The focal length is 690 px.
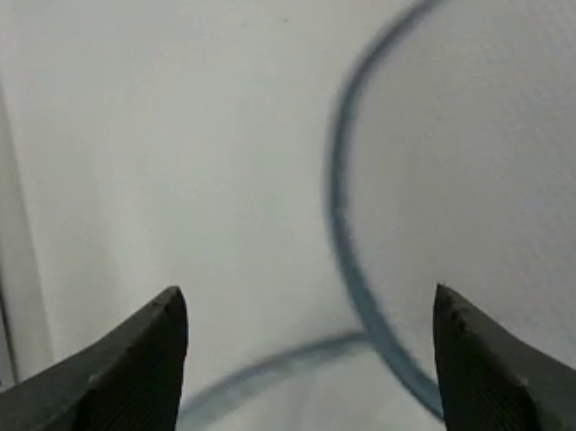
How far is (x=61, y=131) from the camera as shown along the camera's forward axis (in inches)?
19.23

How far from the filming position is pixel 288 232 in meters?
0.338

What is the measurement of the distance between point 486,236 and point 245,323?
146 millimetres

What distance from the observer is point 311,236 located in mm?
328

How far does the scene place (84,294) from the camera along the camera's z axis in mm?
469

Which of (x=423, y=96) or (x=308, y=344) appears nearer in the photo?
(x=423, y=96)

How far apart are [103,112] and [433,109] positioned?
0.821ft

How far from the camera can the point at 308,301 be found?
1.084ft

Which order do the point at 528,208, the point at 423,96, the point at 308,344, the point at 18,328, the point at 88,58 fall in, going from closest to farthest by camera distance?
1. the point at 528,208
2. the point at 423,96
3. the point at 308,344
4. the point at 88,58
5. the point at 18,328

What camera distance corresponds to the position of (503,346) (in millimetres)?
109

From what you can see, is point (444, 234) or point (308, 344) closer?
point (444, 234)

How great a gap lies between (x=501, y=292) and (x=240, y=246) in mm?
148

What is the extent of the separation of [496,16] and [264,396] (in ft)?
0.702

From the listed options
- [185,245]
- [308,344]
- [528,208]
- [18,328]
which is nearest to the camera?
[528,208]

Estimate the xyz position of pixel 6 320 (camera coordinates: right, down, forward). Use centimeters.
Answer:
(-22.3, 8.3, 54.9)

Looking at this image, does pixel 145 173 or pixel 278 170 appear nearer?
pixel 278 170

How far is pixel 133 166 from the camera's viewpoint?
429 millimetres

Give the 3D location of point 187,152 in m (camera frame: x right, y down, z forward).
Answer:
(-0.057, -0.036, 0.392)

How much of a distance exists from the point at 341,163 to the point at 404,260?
0.182ft

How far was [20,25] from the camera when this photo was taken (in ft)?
1.752

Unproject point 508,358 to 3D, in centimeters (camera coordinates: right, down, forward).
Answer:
(3.4, 2.2, 10.2)

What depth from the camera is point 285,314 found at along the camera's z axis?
34.1cm

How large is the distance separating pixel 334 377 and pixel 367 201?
8.5cm
